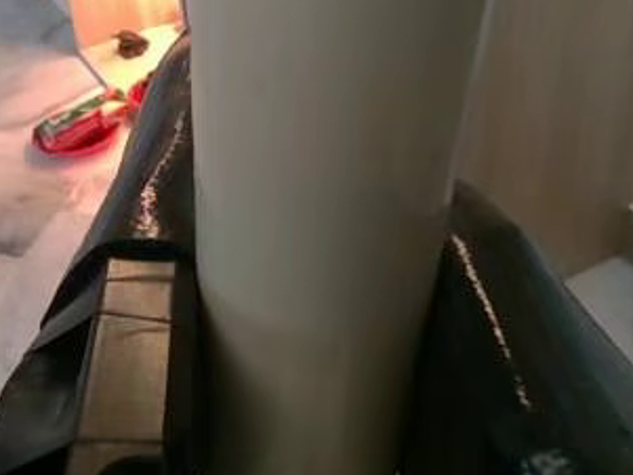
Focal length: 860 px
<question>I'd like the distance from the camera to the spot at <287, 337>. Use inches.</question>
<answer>Depth: 2.7 in.</answer>
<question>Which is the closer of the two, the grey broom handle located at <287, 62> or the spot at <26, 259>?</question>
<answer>I'd say the grey broom handle located at <287, 62>.</answer>
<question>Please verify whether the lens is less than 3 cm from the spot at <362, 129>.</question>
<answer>no</answer>
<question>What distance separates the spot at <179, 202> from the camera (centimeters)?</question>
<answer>Roughly 7.5 cm from the viewpoint.</answer>
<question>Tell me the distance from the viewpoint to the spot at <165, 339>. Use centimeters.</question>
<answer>The camera is 6.3 cm from the spot at <165, 339>.</answer>
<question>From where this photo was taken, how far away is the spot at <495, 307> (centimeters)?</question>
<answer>Roughly 6.7 cm.</answer>
